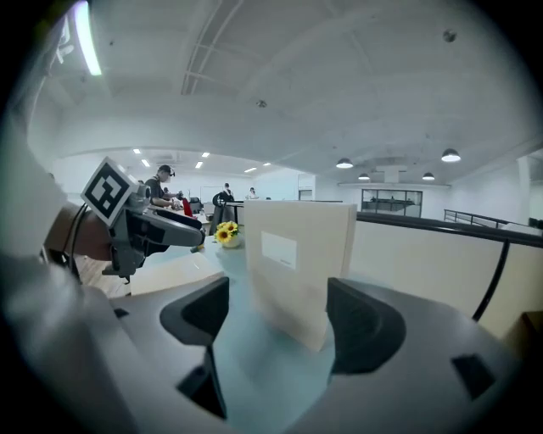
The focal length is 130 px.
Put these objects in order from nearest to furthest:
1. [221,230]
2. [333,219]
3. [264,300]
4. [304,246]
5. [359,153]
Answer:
[333,219] < [304,246] < [264,300] < [221,230] < [359,153]

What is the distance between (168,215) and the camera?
203 mm

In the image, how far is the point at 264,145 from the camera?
3295 millimetres

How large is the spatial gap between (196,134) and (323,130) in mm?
3550

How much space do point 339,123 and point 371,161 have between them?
303.4 centimetres

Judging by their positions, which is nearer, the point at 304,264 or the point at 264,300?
the point at 304,264

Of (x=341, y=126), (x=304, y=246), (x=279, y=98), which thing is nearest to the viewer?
(x=304, y=246)

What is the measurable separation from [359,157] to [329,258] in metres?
6.199

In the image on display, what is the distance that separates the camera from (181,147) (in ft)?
6.906

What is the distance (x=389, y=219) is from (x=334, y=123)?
3965 millimetres

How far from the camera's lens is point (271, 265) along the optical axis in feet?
0.861

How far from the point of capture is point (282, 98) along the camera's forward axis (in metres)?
2.419

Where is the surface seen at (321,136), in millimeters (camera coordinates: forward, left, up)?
(3762, -1463, 2590)

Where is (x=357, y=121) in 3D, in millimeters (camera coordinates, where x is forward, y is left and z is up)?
(2823, -2305, 2665)

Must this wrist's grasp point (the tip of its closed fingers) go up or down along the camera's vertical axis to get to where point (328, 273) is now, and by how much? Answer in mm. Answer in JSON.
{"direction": "down", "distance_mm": 37}

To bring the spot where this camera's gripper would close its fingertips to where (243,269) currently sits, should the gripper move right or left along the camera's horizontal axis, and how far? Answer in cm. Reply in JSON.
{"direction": "left", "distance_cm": 15.1}

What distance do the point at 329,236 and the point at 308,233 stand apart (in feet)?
0.111

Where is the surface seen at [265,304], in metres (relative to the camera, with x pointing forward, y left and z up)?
(0.291, 0.030, -0.237)

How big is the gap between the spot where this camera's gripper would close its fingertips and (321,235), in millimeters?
105

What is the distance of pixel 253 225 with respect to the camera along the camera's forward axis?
29.2cm

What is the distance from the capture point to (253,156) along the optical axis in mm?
3208

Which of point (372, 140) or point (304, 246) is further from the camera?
point (372, 140)

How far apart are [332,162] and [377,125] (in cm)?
254.2

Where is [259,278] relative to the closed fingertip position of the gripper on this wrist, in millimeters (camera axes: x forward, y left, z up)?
(191, 38, -109)

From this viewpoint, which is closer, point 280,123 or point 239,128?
point 239,128

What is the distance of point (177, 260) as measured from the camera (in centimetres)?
46.4

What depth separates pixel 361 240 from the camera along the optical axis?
0.480m
